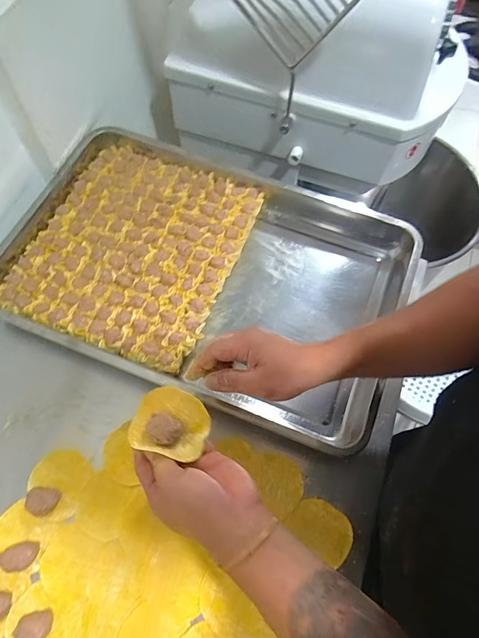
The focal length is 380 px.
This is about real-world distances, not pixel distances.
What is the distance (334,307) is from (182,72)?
20.02 inches

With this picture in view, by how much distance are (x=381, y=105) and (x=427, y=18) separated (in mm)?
179

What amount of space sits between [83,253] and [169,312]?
17.2 centimetres

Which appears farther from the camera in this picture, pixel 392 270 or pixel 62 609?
pixel 392 270

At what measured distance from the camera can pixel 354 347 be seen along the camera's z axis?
401 mm

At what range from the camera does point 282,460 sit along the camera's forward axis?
49.1cm

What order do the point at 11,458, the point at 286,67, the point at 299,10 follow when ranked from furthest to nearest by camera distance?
the point at 286,67 > the point at 299,10 > the point at 11,458

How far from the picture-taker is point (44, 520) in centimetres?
44.7

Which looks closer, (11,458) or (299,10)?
(11,458)

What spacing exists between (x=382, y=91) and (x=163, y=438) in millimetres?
737

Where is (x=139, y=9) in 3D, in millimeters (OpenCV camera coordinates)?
(-178, -545, 728)

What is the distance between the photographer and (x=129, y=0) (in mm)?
704

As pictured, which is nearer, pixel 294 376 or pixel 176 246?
pixel 294 376

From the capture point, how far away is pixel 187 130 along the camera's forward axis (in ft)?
2.743

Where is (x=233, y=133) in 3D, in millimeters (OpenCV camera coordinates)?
(-12, -369, 804)

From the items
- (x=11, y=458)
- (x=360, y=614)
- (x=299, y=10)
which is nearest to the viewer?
(x=360, y=614)

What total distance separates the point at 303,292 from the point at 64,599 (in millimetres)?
521

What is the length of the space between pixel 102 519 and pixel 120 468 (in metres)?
0.064

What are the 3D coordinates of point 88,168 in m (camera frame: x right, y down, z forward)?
(-0.260, -0.253, 0.677)

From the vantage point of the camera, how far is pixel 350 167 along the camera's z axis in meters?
0.777

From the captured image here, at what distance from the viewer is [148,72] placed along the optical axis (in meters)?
0.784

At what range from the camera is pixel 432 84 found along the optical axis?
2.337 feet

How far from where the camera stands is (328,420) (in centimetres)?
52.0
